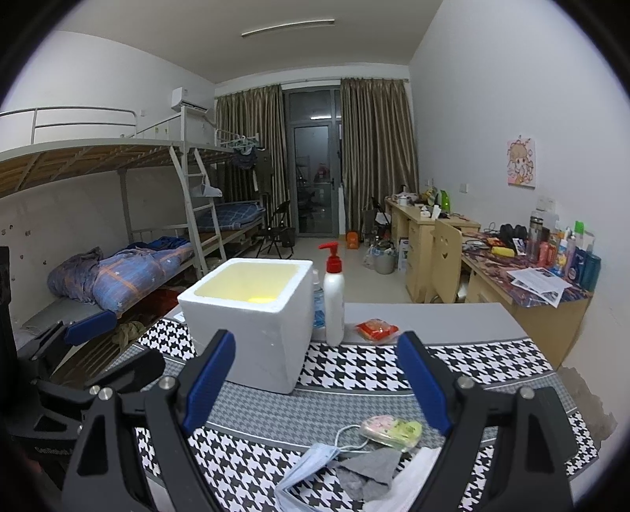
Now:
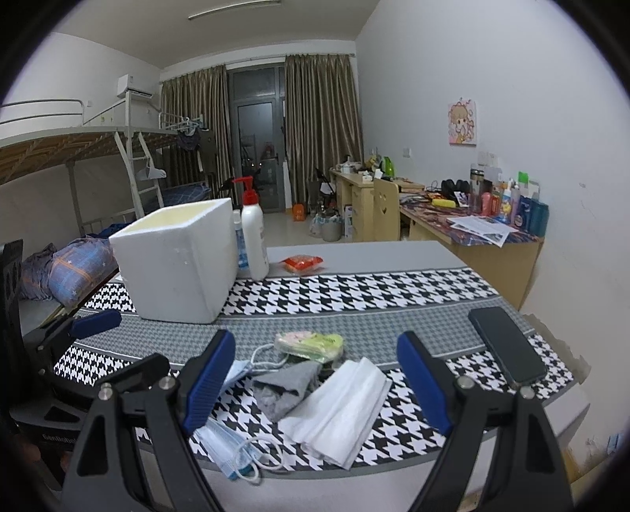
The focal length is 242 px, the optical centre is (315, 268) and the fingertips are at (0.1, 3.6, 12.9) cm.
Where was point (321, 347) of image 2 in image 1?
[405, 439]
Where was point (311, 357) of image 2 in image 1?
[394, 446]
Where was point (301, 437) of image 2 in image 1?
out of view
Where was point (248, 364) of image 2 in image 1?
[336, 451]
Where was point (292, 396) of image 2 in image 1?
[380, 485]
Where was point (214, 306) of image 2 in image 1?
[293, 379]
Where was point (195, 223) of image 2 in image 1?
[285, 307]
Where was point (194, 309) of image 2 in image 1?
[273, 382]
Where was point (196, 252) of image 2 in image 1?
[283, 333]
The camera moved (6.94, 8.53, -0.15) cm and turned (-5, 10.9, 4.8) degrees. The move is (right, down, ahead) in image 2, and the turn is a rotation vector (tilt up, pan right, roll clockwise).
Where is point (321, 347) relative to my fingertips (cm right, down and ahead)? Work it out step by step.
Same point in image 1: (405, 439)
Lens distortion: too large to triangulate
Depth by eye ≈ 24.7 cm
Right of the camera ≈ 0.6 cm
Down from the camera ≈ 8.4 cm
Offset = (right, down, depth) − fingertips = (0.6, 8.4, 24.7) − (0.1, 3.6, 12.9) = (0.5, 4.8, 11.8) cm
Between the fingers? no
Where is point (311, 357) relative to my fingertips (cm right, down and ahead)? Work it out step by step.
Same point in image 1: (394, 446)
Lens distortion: too large to triangulate
Depth by eye ≈ 24.9 cm
Right of the camera ≈ -0.4 cm
Down from the camera ≈ 9.7 cm
Offset = (right, down, depth) − fingertips = (-0.4, 9.7, 24.9) − (0.1, 3.6, 12.9) = (-0.5, 6.1, 12.0) cm
Between the fingers? no
